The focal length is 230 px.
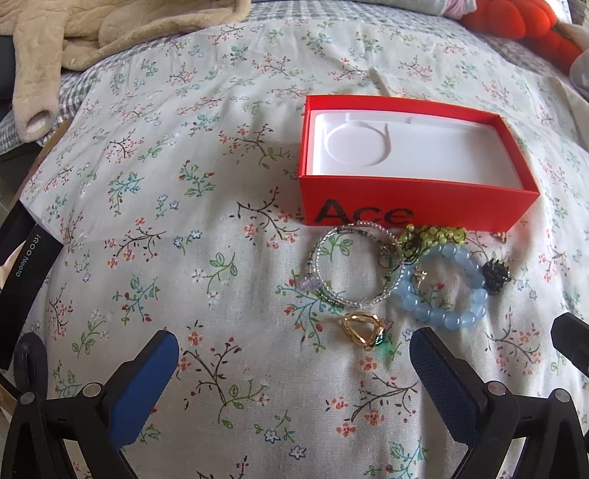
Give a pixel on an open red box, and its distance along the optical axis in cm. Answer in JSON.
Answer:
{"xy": [420, 200], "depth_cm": 16.5}

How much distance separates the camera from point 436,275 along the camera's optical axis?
0.177m

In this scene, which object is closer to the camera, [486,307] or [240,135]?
[486,307]

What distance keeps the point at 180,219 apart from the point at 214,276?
61 mm

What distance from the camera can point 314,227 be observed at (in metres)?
0.206

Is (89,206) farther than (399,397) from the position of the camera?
Yes

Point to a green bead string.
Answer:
(436,235)

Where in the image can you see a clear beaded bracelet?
(353, 268)

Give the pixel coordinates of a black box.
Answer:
[22, 265]

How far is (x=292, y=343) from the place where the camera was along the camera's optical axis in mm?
165

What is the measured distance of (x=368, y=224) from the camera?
0.194 m

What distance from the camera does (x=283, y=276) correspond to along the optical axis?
0.612 ft

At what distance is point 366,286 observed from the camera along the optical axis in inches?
7.14

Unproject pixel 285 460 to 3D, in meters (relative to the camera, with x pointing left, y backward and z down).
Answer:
(0.006, -0.123, 0.125)

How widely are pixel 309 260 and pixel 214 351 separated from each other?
91mm

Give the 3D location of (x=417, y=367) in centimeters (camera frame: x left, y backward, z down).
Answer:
(-5.0, -9.5, 4.9)

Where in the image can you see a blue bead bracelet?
(447,290)

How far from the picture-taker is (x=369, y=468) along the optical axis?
0.116 meters

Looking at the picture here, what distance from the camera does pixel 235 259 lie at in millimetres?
194

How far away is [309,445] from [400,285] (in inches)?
4.79

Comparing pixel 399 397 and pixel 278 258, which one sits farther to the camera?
pixel 278 258

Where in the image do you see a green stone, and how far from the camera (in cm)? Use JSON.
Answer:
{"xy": [363, 329], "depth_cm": 16.6}

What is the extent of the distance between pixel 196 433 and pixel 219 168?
216 millimetres
